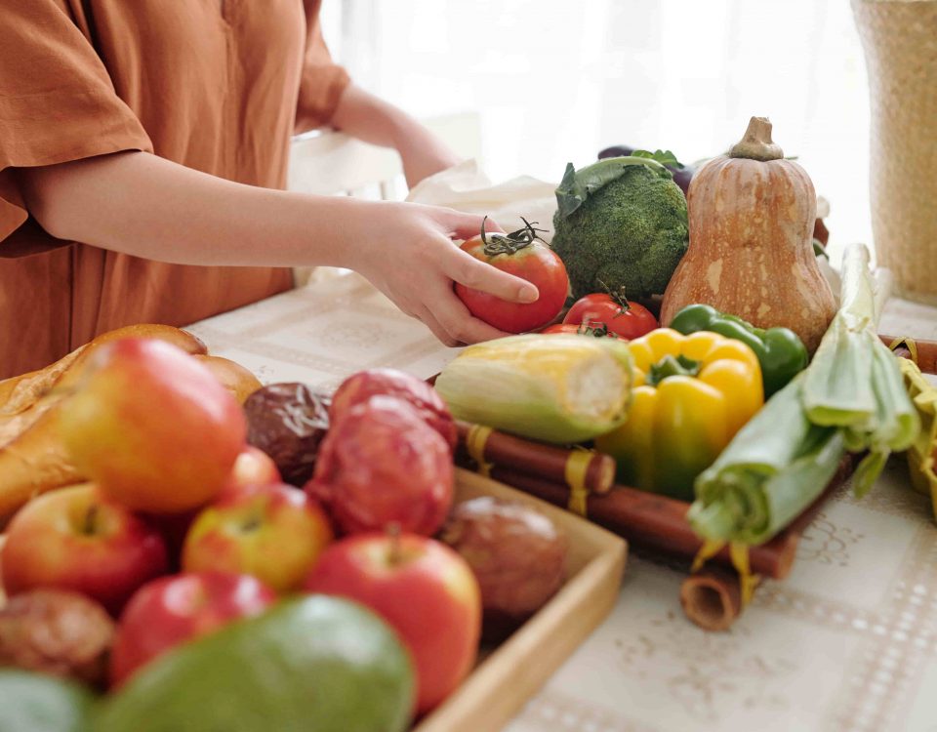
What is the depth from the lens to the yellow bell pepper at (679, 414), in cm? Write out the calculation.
Edge pixels: (711, 332), (653, 492)
Actual span parallel to the image plane ≈ 12.9 cm
Span in pixels = √((711 - 653)² + (492 - 332)²) = 170 px
Focal length ≈ 860 px
Depth = focal length · actual span / span in pixels = 860 · 12.9 / 170 = 65.3 cm
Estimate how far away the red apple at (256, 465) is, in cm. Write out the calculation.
Edge pixels: (228, 479), (281, 479)
Actual span parallel to the image plane ≈ 3.3 cm
Span in pixels = 281 - 228 = 53 px
Depth = focal length · actual span / span in pixels = 860 · 3.3 / 53 = 53.5 cm
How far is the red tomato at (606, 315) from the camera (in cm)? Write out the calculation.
Edge pixels: (572, 305), (657, 327)
Actual span parallel to the image plane ≈ 9.6 cm
Span in pixels = √((657 - 572)² + (327 - 305)²) = 88 px
Depth = focal length · actual span / span in pixels = 860 · 9.6 / 88 = 93.8 cm
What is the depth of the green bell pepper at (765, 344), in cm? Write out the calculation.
Edge pixels: (691, 305), (791, 380)
Actual span parallel to the image plane ≈ 10.9 cm
Span in pixels = √((791 - 691)² + (380 - 305)²) = 125 px
Depth = focal length · actual span / span in pixels = 860 · 10.9 / 125 = 75.0 cm
